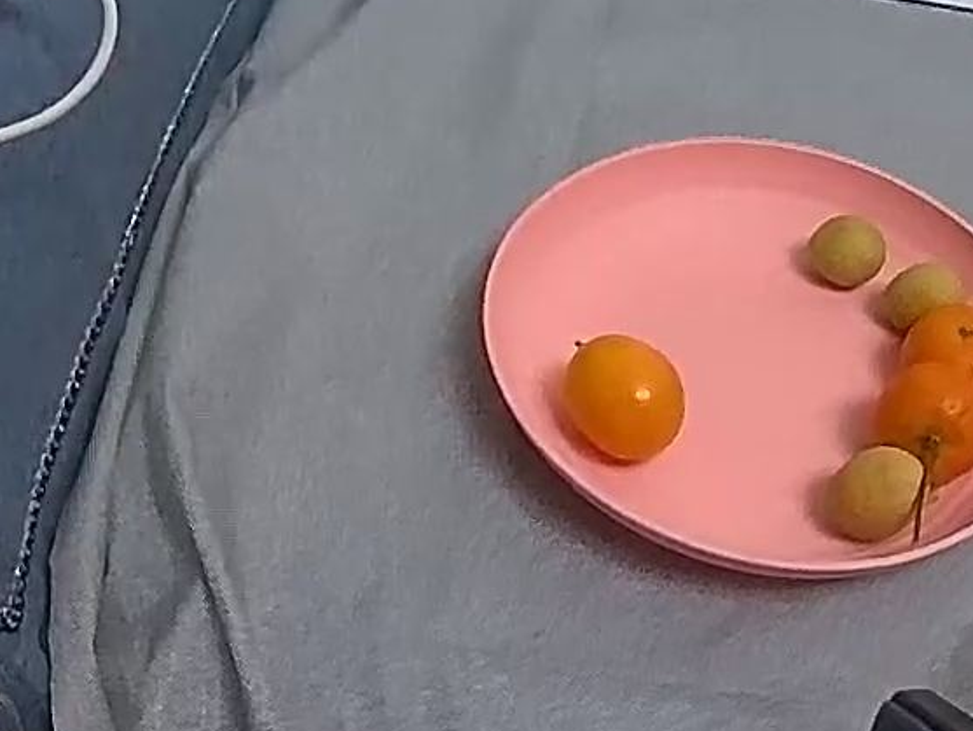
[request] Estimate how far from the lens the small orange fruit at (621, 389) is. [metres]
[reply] ~0.401 m.
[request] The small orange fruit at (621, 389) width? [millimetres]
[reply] ~40 mm.
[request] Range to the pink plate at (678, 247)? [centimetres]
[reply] ~48.0 cm.
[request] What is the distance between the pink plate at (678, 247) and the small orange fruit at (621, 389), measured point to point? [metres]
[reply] ~0.100 m.
